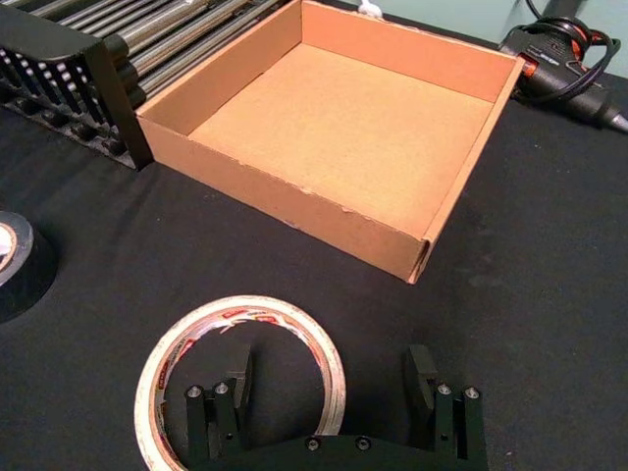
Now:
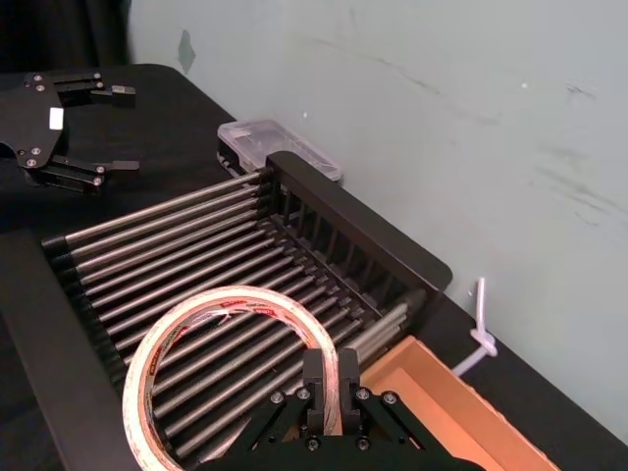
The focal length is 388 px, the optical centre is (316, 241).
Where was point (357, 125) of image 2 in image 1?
out of view
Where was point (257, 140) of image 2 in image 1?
out of view
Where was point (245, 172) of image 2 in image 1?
out of view
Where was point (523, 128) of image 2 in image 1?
out of view
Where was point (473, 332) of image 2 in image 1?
[360, 7]
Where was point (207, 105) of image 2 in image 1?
out of view
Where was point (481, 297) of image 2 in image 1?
out of view
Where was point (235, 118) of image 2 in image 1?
out of view
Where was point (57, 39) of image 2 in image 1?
out of view
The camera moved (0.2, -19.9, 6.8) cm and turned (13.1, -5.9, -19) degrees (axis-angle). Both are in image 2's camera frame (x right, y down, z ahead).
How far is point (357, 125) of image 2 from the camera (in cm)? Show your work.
Match in image 1: out of view, so can't triangulate
Depth ≈ 43.5 cm
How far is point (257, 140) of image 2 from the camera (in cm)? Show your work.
Match in image 1: out of view, so can't triangulate
Depth ≈ 48.9 cm
